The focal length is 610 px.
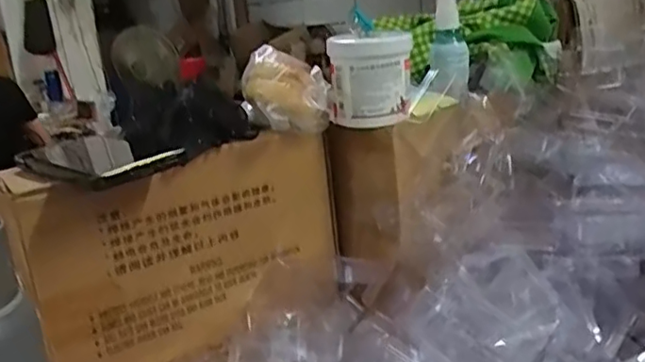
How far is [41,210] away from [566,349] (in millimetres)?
438

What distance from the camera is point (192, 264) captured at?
540 millimetres

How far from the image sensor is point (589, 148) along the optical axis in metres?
0.56

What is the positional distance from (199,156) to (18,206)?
5.66 inches

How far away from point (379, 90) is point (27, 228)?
31.8 cm

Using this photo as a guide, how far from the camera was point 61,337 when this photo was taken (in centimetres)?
48.6

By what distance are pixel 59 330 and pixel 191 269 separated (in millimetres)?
116

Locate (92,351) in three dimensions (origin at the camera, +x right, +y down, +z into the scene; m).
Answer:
(-0.189, 0.140, 0.501)

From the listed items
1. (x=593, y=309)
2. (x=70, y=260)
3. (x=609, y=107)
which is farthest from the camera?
(x=609, y=107)

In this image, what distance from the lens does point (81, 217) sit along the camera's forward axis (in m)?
0.48

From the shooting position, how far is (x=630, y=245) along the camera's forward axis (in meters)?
0.53

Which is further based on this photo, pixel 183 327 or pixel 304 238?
pixel 304 238

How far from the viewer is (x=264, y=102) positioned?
53.0cm

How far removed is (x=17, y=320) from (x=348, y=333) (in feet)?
0.91

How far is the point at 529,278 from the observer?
1.762 ft

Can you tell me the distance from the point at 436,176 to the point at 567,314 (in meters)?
0.17

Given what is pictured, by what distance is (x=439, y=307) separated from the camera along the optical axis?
1.605 feet

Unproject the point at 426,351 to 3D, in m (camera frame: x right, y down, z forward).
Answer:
(0.082, 0.134, 0.480)

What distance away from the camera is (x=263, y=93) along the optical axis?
0.55 metres

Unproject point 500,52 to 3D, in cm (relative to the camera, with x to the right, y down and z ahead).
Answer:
(19.2, -13.9, 66.0)

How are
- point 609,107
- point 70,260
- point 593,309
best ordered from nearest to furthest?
point 70,260 → point 593,309 → point 609,107

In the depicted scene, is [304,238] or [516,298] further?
[304,238]
